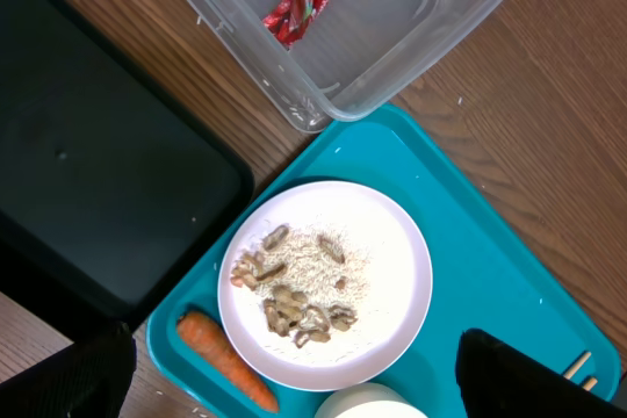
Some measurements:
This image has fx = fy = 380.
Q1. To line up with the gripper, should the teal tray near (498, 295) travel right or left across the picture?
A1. Left.

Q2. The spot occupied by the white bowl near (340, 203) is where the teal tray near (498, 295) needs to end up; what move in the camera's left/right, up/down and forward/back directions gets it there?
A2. Left: 160 millimeters / up: 90 millimeters / back: 41 millimeters.

